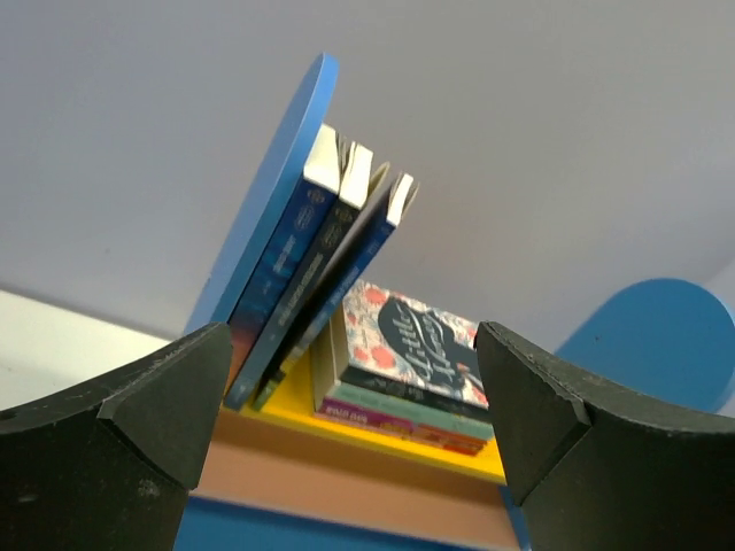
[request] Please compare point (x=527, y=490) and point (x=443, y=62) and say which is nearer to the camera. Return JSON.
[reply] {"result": "point (x=527, y=490)"}
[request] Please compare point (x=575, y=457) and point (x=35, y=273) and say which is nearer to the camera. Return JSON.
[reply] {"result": "point (x=575, y=457)"}
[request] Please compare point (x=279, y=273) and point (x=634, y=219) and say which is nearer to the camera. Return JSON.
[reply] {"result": "point (x=279, y=273)"}
